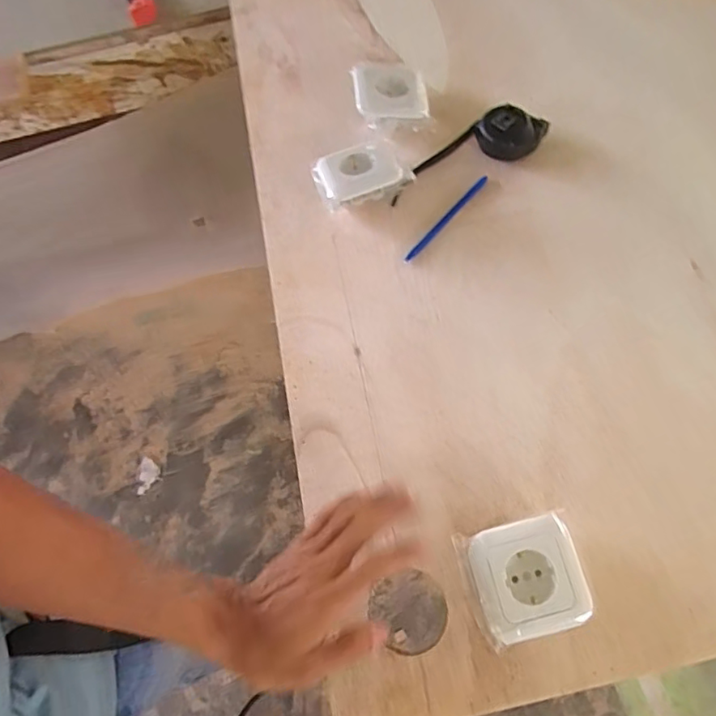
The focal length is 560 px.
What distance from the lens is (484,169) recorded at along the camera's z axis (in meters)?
0.608

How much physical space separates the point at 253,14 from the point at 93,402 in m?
1.063

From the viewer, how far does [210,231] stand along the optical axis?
1230mm

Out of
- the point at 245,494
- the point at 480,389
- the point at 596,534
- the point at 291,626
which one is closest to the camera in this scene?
the point at 291,626

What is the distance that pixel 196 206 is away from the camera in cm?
115.9

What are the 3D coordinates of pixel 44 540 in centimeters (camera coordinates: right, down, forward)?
(-20.5, 12.0, 38.5)

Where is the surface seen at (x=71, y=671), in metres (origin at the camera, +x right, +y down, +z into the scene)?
(-0.217, 0.239, 0.446)

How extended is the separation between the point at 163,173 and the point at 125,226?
156 mm

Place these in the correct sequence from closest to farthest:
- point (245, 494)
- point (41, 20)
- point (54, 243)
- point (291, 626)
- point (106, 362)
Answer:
point (291, 626), point (41, 20), point (54, 243), point (245, 494), point (106, 362)

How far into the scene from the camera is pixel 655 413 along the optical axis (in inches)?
19.52

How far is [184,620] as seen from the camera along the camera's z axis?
40.8cm

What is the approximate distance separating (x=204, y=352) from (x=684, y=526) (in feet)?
4.054

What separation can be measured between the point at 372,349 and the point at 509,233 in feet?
0.627

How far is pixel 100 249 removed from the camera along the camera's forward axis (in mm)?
1227

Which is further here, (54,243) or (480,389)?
(54,243)

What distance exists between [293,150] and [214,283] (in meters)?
0.893

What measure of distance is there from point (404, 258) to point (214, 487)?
952 millimetres

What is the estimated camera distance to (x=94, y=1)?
885mm

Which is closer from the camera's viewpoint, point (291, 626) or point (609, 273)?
point (291, 626)

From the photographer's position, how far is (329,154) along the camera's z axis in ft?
2.012

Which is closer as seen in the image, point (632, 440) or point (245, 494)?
point (632, 440)

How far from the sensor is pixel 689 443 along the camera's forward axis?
1.585 ft

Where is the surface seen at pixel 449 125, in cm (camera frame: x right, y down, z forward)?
(10.5, -26.4, 62.7)
